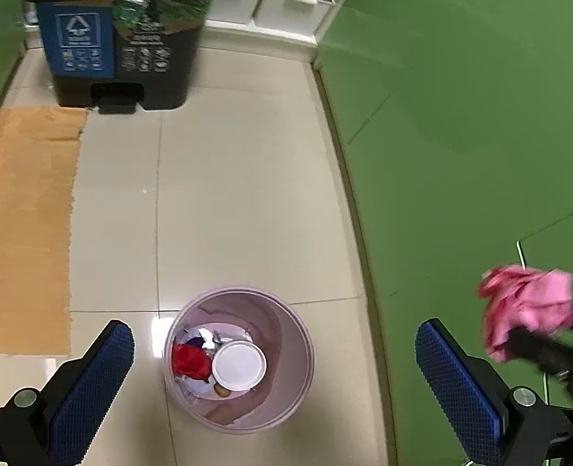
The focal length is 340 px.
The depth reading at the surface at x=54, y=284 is 54.7 centimeters.
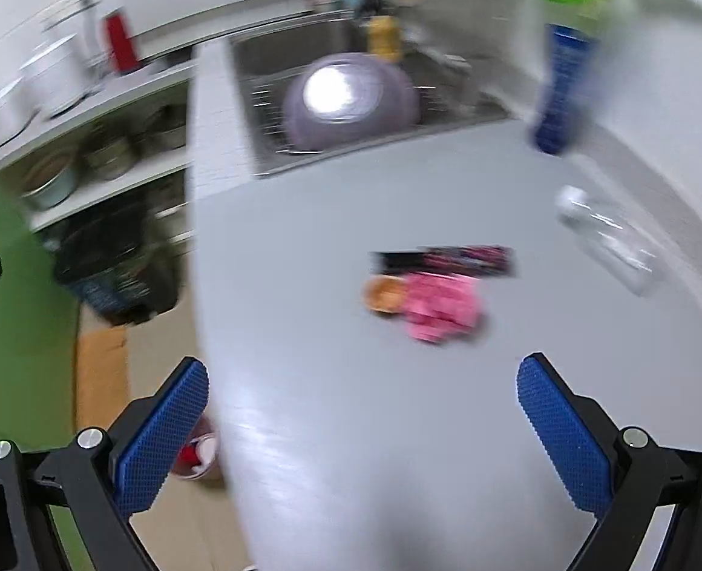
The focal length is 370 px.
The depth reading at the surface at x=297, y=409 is 28.1 centimeters.
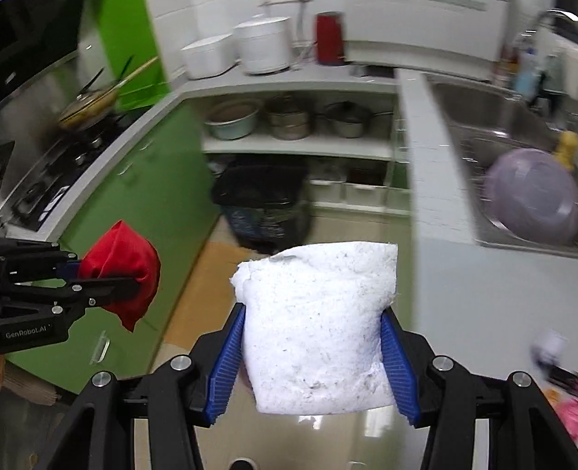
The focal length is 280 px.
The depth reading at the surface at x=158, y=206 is 109.6 centimeters.
